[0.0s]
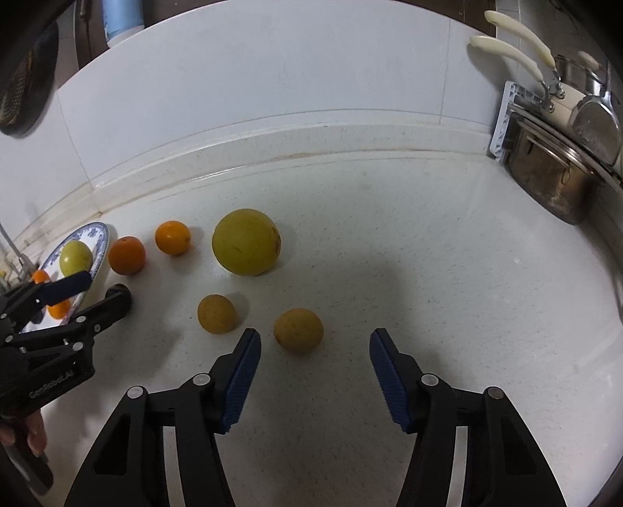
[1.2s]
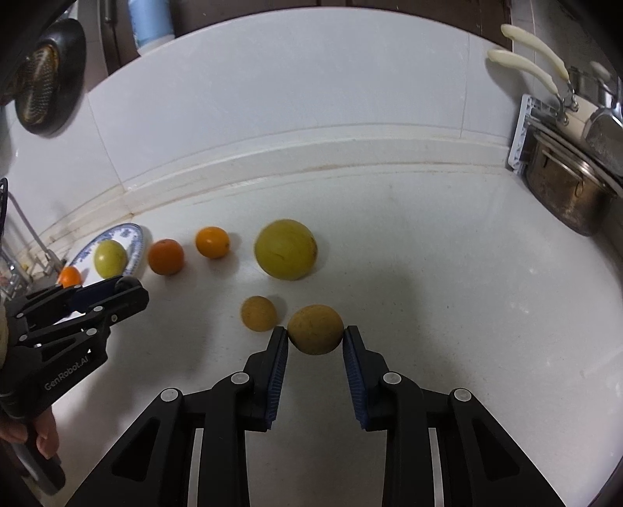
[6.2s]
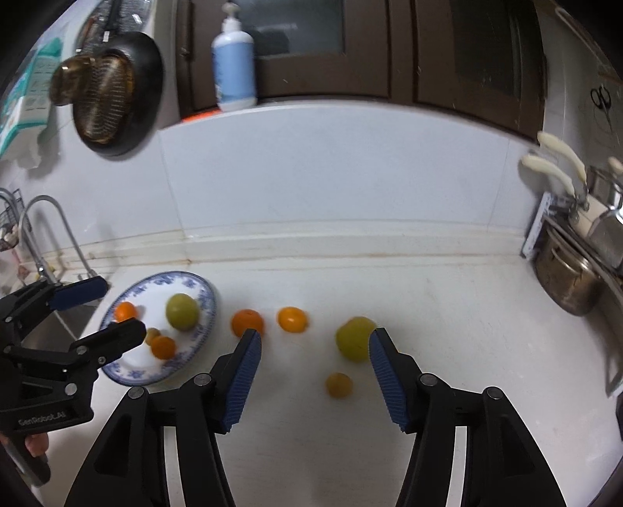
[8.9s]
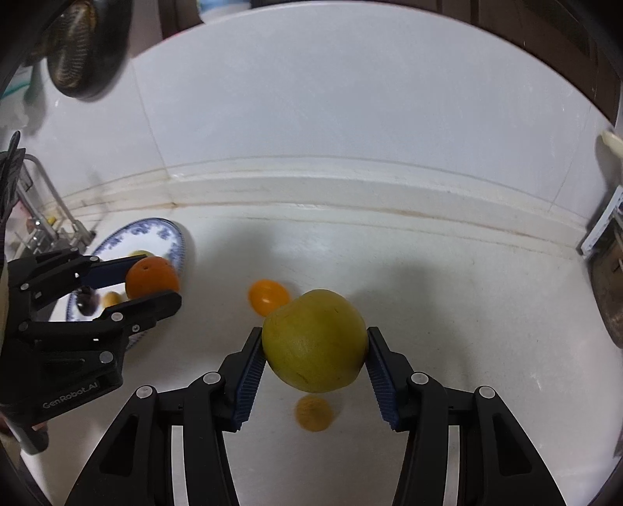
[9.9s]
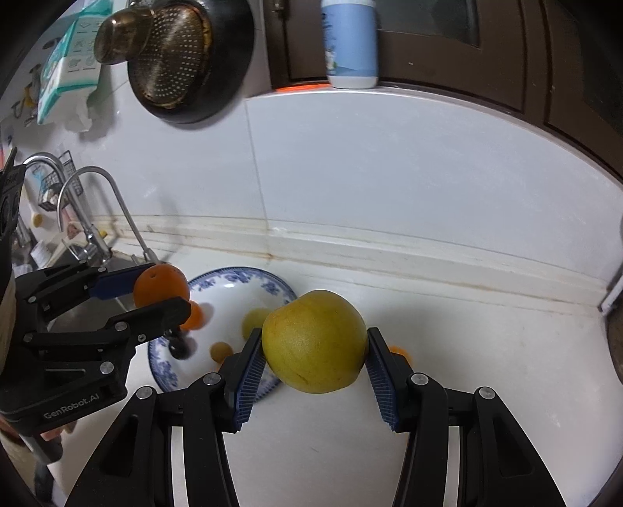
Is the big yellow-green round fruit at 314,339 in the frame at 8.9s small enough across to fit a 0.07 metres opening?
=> Yes
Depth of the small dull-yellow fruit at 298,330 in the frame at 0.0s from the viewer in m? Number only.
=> 0.122
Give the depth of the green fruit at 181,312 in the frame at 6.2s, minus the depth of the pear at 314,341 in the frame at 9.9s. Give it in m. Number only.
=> 0.169
